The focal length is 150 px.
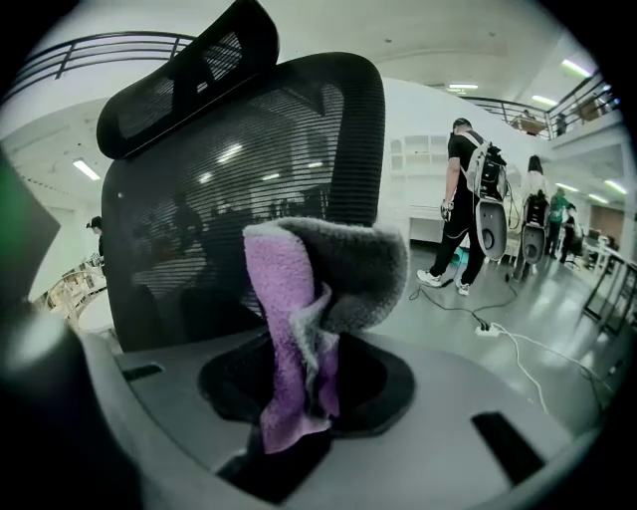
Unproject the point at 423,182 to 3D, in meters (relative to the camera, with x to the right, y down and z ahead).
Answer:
(1.587, -1.014, 1.757)

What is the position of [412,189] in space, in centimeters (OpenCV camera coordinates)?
(145.9, -93.2, 187.2)

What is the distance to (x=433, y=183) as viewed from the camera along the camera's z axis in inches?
66.08

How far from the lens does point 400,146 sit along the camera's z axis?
5.941 feet

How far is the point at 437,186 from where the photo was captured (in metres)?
1.654

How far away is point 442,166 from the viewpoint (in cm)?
154.0

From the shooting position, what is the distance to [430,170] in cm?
165.9

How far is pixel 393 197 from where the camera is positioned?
6.776 feet

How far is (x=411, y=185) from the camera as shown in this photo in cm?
187.1

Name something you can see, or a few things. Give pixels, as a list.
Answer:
- crumpled purple-grey cloth (298, 298)

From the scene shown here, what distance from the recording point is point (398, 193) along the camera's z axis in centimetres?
200.7
